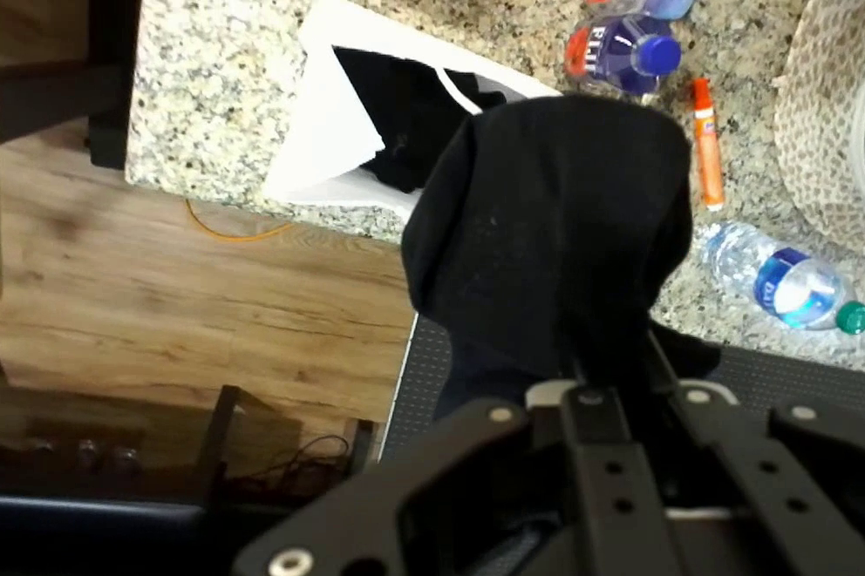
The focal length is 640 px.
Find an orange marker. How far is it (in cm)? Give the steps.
Position in the image: (704, 107)
Edge pixels: (699, 78), (715, 211)
Apparent span = sqrt((715 - 699)^2 + (211 - 78)^2) = 134 px
Actual span: about 12.9 cm
Depth = focal length * actual span / apparent span = 640 * 12.9 / 134 = 61.6 cm
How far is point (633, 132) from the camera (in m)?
0.14
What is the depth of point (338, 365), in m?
1.72
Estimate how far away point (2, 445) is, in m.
1.60
